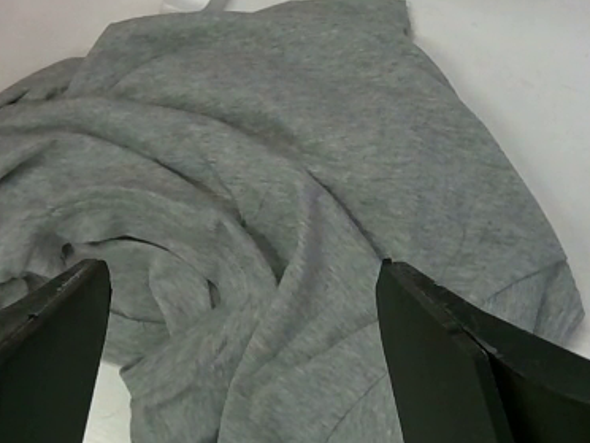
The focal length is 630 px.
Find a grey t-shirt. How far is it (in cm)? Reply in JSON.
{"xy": [240, 161], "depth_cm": 35.1}
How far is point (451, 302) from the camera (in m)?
0.11
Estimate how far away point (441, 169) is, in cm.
33.8
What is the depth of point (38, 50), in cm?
48.0
